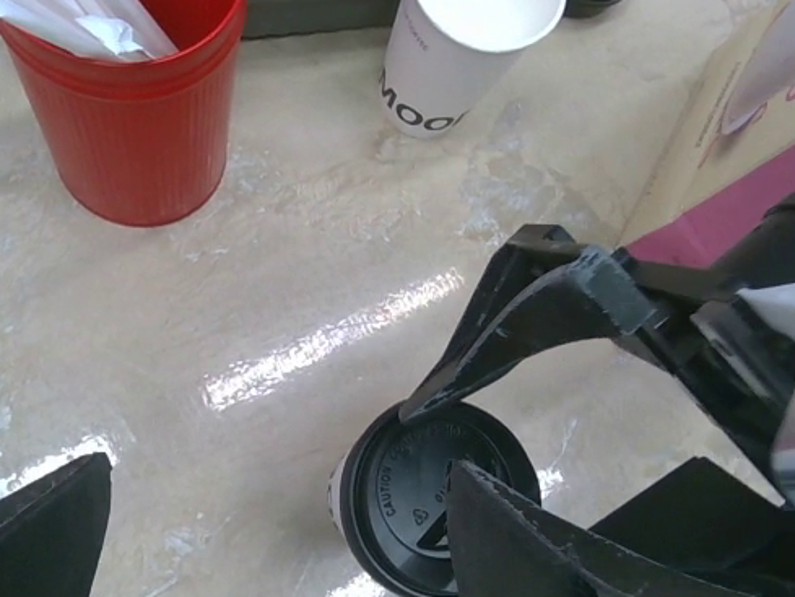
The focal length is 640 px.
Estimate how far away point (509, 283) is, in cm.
22.6
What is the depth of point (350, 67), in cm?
43.6
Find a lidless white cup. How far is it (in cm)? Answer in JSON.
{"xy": [464, 26], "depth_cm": 33.2}
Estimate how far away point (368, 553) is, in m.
0.258
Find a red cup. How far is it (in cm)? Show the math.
Location: (134, 132)
Opposite edges: (28, 98), (231, 98)
Apparent size = 231 - 28 = 203 px
Physical size ≈ 9.4 cm
Distance from the camera = focal length × physical size / apparent size = 640 × 9.4 / 203 = 29.6 cm
